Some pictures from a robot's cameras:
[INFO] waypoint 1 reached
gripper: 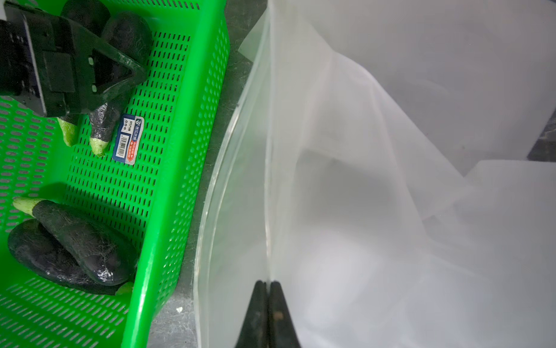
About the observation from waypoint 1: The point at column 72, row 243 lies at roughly 0.194 m from the camera.
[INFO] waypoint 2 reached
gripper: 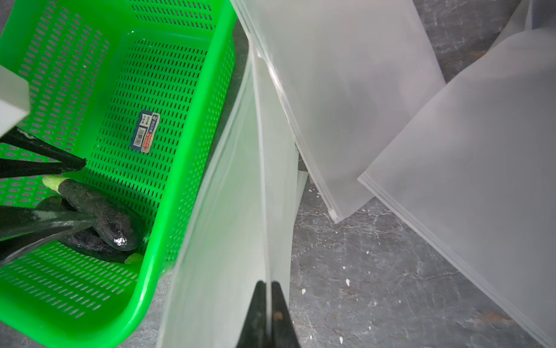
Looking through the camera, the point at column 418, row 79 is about 0.217 m away.
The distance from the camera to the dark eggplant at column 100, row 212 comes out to 0.230 m.
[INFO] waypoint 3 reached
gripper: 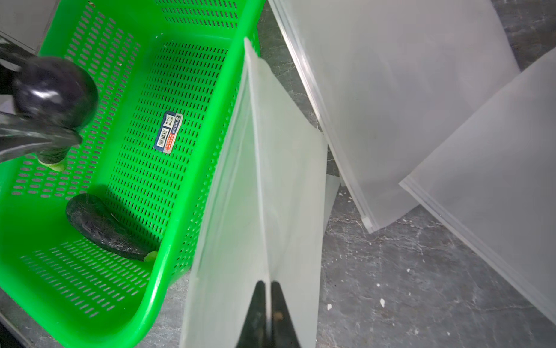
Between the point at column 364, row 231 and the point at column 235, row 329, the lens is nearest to the point at column 235, row 329.
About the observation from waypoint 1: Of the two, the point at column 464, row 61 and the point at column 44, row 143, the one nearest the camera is the point at column 464, row 61.
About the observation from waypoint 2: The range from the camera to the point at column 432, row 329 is 0.212 m.
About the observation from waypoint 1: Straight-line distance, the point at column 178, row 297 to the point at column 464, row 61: 0.365 m.
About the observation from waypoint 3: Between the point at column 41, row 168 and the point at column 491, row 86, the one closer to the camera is the point at column 491, row 86.
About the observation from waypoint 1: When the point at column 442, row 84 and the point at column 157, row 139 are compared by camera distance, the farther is the point at column 157, row 139.
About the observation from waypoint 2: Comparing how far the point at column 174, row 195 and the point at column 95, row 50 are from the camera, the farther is the point at column 95, row 50.
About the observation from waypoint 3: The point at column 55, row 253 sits 0.224 m from the camera.
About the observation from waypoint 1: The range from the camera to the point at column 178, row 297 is 0.220 m.
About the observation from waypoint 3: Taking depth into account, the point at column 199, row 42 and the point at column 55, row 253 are 0.310 m apart.
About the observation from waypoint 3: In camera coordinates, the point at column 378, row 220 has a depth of 0.203 m.
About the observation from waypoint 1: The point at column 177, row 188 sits 0.128 m from the camera.
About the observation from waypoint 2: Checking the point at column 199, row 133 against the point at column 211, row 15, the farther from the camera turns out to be the point at column 211, row 15.
